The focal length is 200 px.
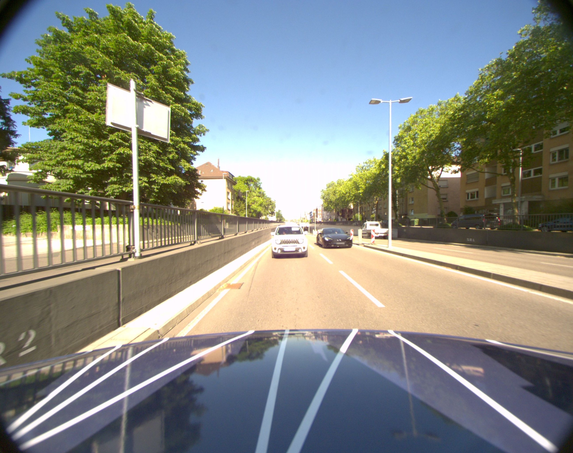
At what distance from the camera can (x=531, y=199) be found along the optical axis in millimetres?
22111

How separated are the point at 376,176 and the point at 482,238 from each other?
2628 cm

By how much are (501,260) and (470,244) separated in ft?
24.5

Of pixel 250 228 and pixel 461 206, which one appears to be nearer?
pixel 250 228

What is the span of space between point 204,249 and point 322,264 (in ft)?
16.2

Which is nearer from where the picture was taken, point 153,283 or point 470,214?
point 153,283

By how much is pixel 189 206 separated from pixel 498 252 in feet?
181

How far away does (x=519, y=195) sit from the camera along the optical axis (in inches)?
883

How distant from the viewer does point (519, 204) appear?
22429 mm

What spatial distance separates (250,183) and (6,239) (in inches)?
2175

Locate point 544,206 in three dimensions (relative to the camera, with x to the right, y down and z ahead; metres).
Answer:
(28.09, -2.48, 22.03)

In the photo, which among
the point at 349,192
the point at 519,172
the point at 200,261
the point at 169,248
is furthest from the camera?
the point at 349,192

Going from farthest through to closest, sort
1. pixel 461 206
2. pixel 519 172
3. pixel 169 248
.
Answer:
pixel 461 206, pixel 519 172, pixel 169 248

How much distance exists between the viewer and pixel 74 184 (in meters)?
11.2

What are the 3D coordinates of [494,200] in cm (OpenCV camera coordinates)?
(2607, -354, 2531)

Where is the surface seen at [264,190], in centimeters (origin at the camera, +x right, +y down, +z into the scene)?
(-660, -1111, 5846)

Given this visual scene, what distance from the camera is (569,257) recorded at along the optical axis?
9911 mm

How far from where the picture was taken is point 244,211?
181 feet

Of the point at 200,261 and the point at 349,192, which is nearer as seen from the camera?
the point at 200,261

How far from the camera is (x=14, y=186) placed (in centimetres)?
2198

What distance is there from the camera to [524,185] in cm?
2400

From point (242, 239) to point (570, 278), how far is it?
11601mm

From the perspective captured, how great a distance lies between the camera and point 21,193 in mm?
22041
